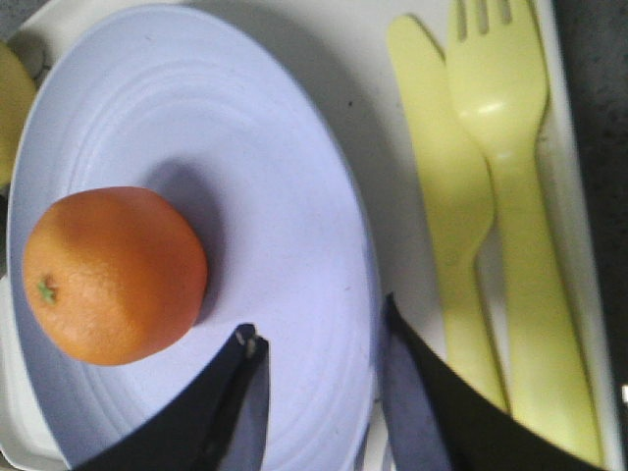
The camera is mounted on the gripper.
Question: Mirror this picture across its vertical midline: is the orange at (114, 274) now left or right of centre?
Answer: right

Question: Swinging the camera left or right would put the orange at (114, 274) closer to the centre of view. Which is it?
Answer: left

